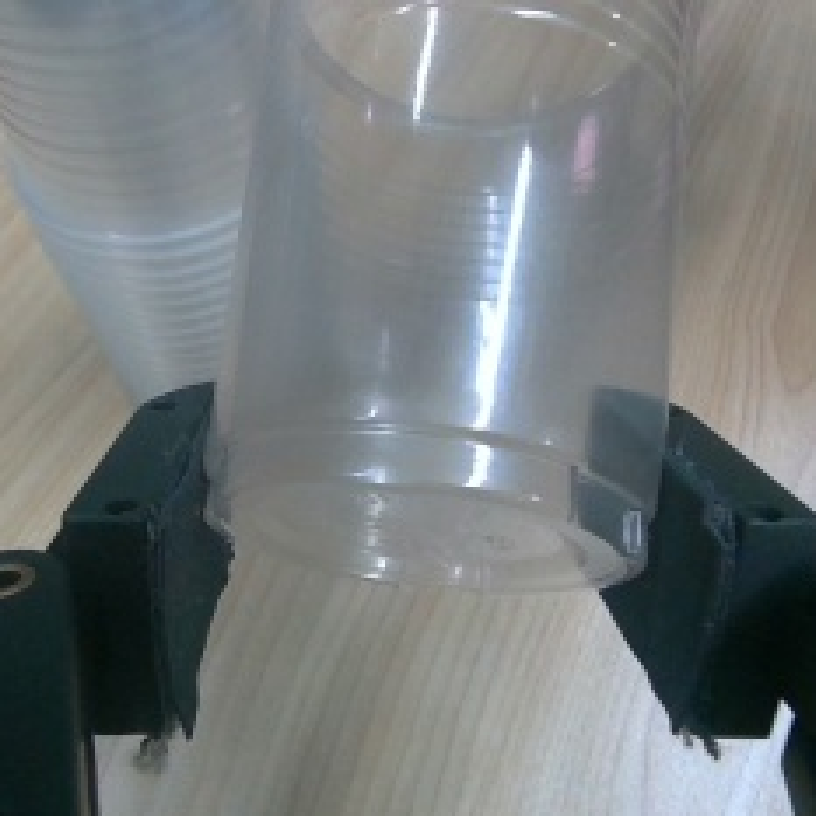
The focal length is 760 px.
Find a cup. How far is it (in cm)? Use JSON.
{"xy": [436, 446], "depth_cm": 7.1}
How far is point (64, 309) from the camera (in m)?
0.27
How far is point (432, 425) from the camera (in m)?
0.07
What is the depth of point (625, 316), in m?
0.08
